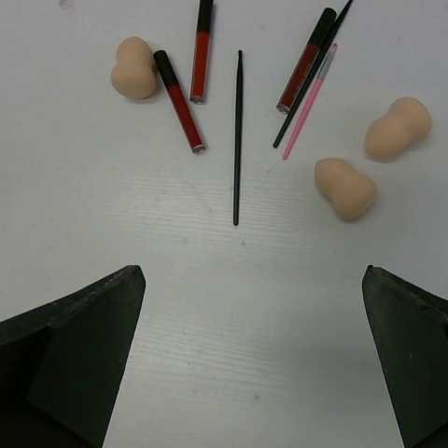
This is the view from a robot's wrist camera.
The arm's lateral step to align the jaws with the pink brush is 6.6 cm to the right.
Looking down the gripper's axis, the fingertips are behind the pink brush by 24.3 cm.
